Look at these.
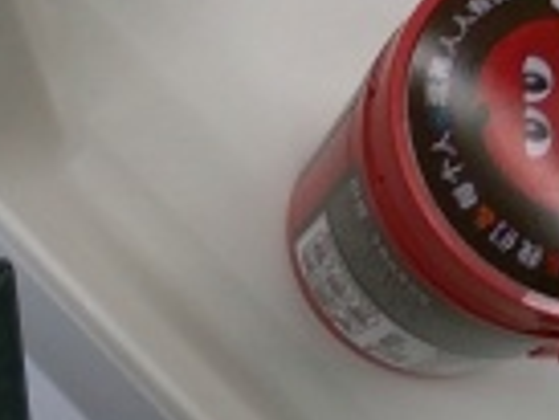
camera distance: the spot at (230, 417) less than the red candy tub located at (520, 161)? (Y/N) N.
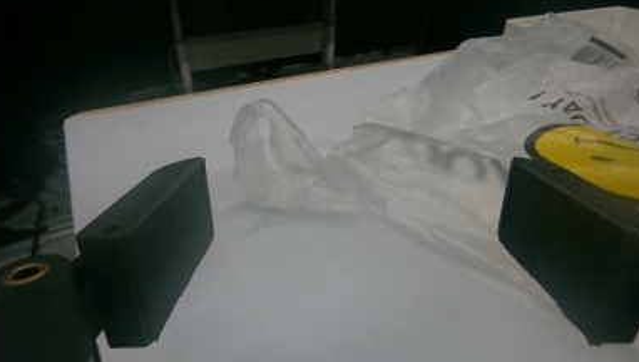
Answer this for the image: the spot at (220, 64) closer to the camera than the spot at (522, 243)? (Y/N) N.
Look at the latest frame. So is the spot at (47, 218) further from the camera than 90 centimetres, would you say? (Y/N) Y.
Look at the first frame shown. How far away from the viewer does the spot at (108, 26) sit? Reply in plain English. It's roughly 20.9 centimetres from the lens.
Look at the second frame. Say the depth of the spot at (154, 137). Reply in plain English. Somewhere near 33.8 centimetres.
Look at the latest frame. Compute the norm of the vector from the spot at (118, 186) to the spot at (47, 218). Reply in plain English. Roughly 119.5 centimetres.
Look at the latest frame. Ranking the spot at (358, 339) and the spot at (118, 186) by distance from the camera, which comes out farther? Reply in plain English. The spot at (118, 186) is further.
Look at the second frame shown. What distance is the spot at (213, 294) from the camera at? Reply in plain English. Around 20.2 centimetres.
